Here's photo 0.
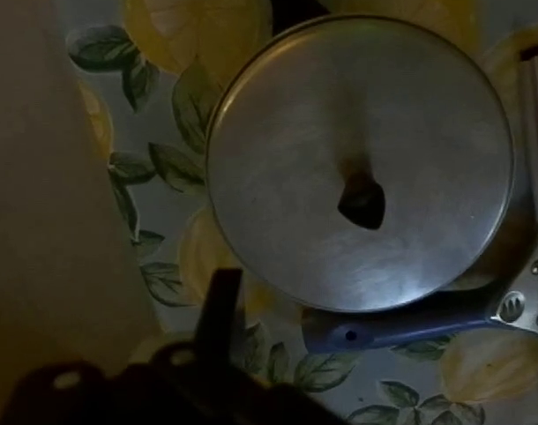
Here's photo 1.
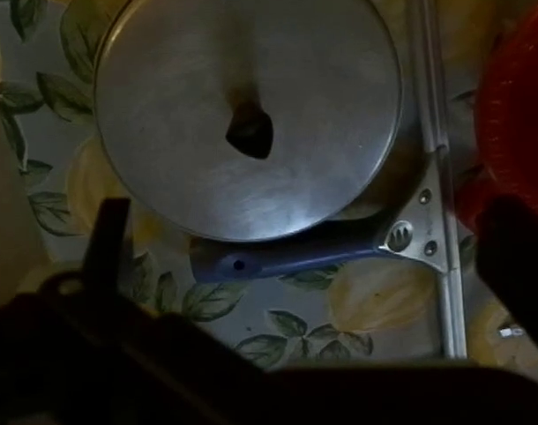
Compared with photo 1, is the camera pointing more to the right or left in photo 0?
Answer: Left.
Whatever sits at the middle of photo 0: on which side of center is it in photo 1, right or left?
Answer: Left.
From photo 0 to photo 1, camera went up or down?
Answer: Down.
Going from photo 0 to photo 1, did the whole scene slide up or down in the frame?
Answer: Up.
